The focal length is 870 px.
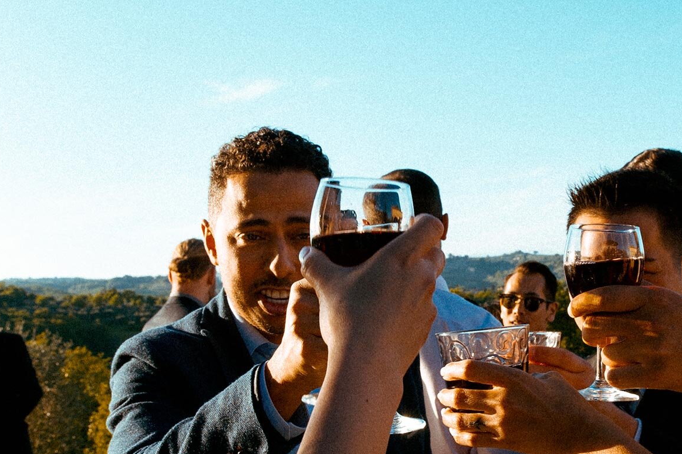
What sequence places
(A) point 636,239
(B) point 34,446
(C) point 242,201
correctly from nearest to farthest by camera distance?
(A) point 636,239 → (C) point 242,201 → (B) point 34,446

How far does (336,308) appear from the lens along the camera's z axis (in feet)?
4.62

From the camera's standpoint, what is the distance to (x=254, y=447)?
6.60 feet

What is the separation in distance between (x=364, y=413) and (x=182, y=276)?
23.3 ft

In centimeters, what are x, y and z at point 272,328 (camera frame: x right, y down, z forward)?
(-23, 35, 302)

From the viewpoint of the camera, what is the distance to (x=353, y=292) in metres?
1.42

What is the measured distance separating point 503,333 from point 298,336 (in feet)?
1.77

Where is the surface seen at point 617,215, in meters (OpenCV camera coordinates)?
(1.10, -0.05, 3.37)

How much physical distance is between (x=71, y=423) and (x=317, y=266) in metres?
31.5

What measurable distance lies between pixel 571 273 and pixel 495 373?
0.43 metres

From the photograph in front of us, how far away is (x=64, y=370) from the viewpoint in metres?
31.7

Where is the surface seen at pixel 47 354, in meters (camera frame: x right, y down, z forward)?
(-9.96, 4.51, 31.82)

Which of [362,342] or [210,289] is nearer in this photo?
[362,342]

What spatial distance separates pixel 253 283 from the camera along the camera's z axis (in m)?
3.04

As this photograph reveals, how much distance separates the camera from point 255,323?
303 centimetres

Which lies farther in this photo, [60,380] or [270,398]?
[60,380]

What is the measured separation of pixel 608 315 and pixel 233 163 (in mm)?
1589

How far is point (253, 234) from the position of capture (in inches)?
122

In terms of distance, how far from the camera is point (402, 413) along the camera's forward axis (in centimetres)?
294

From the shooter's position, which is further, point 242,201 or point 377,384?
point 242,201

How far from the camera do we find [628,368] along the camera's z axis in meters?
2.09

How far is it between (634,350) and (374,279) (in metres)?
0.95

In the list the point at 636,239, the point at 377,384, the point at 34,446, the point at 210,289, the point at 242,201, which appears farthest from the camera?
the point at 34,446
